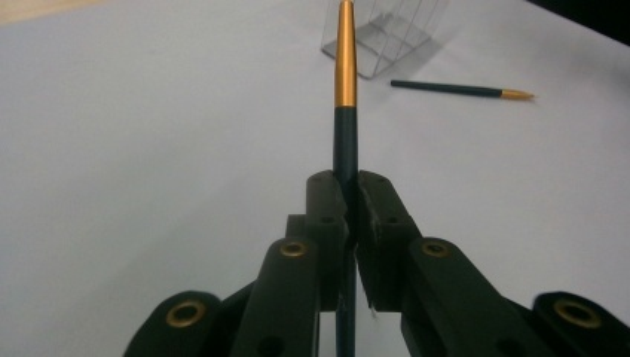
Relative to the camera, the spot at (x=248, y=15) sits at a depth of 31.0 cm.
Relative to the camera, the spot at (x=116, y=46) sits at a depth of 25.1 cm.
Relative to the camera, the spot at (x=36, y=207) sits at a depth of 16.7 cm.
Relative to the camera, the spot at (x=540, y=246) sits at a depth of 21.1 cm.
